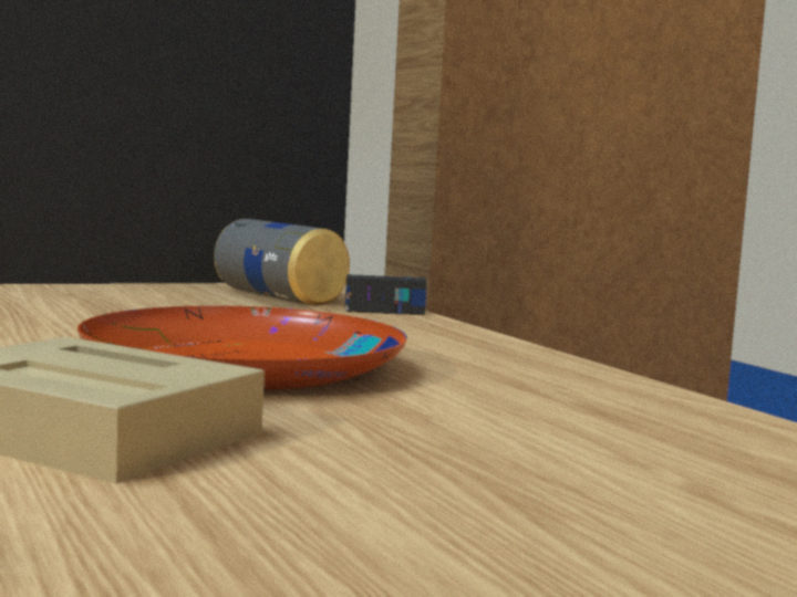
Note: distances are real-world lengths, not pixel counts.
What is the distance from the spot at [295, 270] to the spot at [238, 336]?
around 18.2 cm
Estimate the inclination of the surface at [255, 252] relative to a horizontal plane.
around 75 deg
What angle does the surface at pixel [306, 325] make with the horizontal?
around 40 deg
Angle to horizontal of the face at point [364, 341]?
around 34 deg
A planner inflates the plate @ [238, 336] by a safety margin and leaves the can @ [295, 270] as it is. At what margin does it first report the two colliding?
around 15.7 cm
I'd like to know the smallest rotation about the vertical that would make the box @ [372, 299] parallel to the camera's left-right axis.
around 5 deg
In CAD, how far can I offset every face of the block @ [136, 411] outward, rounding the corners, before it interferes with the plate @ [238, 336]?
around 2.3 cm
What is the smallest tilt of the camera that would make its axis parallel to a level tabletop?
around 7 deg
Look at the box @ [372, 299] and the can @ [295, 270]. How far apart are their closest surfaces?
around 1.9 cm
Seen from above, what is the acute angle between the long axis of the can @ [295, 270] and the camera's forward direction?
around 42 deg
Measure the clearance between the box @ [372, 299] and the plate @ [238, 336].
around 15.5 cm
